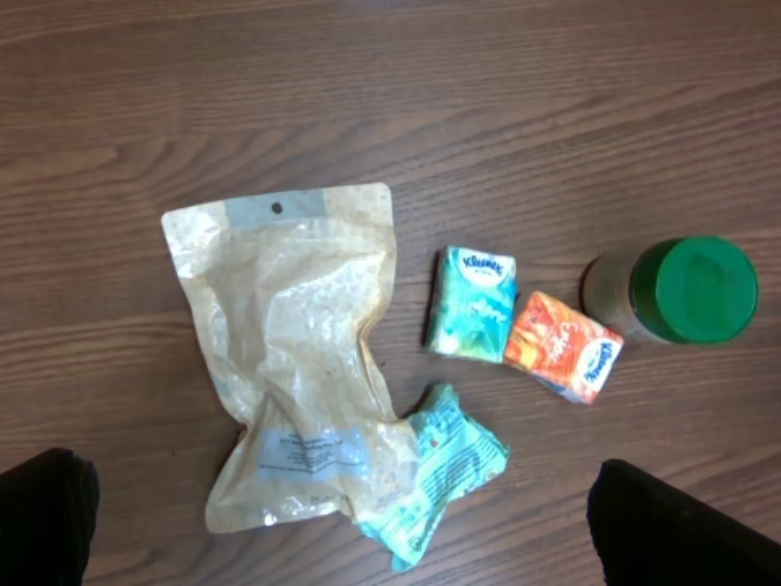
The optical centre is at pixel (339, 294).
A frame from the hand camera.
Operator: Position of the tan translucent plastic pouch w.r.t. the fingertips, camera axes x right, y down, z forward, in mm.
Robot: (-34, -59, 247)
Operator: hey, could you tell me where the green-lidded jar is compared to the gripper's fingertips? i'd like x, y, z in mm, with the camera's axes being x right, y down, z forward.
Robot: (200, -35, 218)
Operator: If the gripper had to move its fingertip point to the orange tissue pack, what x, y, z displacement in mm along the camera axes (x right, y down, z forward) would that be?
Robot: (158, 4, 275)
